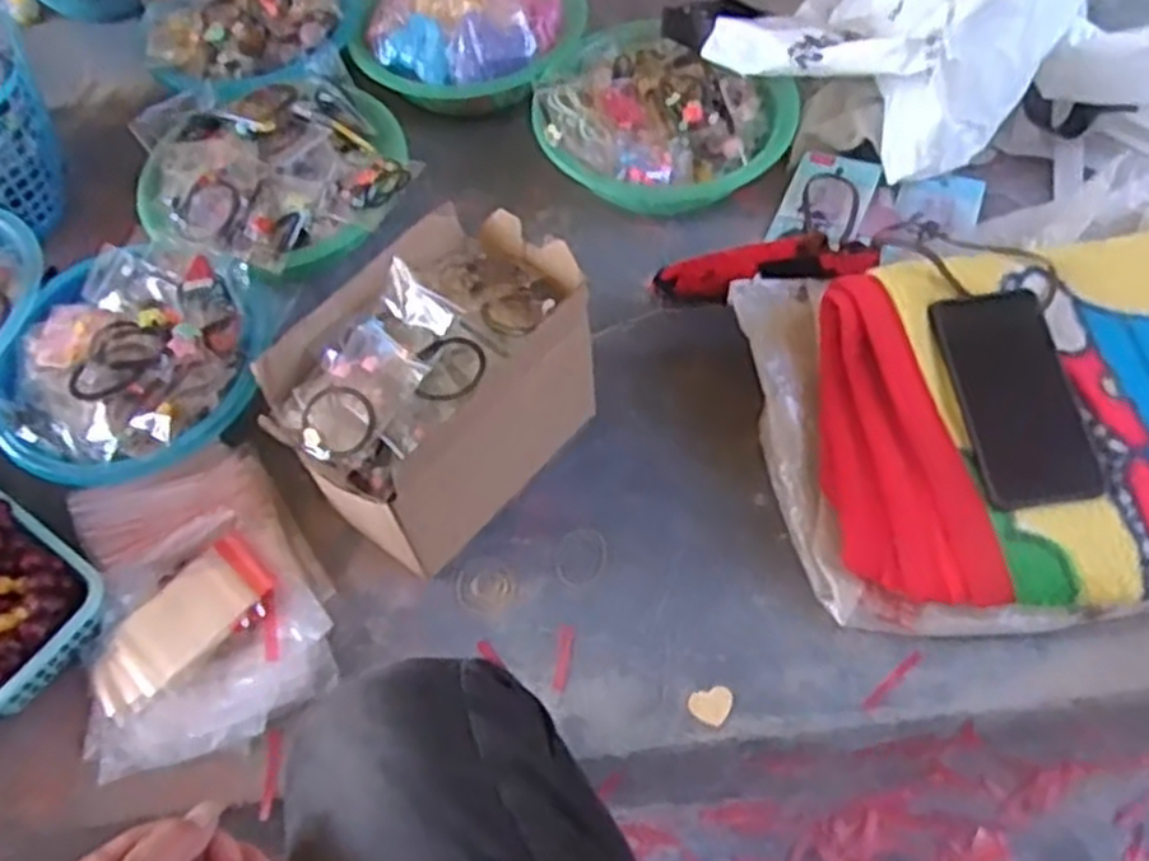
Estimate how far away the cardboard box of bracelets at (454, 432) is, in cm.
71.3
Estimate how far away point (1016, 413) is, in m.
0.69
